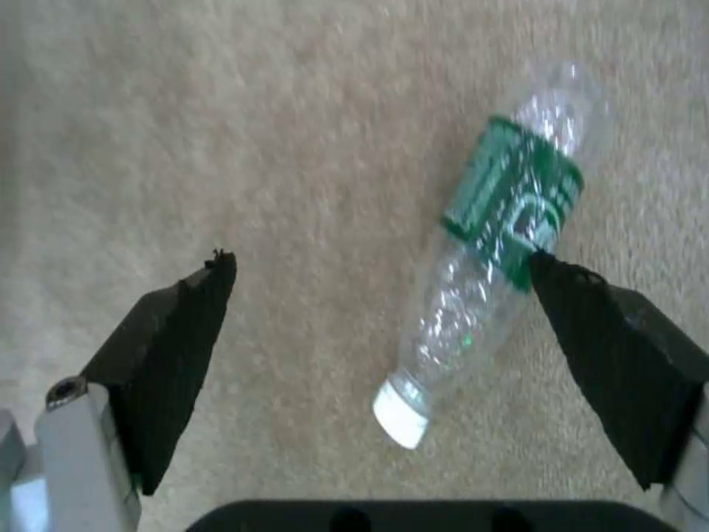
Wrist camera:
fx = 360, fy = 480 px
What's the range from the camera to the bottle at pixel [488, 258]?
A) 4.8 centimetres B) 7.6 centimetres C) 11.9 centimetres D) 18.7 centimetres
D)

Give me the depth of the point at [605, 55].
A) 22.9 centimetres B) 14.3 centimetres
A)

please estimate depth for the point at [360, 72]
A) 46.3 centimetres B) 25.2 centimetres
B)

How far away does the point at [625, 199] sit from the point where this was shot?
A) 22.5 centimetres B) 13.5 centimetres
A)

